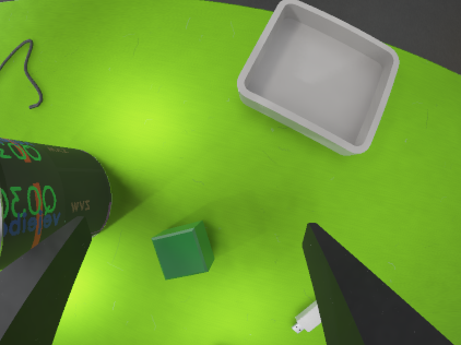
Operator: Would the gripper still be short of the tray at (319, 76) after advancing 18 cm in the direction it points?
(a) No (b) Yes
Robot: (a) No
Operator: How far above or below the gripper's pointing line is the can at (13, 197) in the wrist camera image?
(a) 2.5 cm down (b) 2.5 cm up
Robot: (b) 2.5 cm up
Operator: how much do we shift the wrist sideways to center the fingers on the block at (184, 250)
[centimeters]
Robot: 0.9 cm left
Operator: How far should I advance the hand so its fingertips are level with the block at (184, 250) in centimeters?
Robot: 2.3 cm
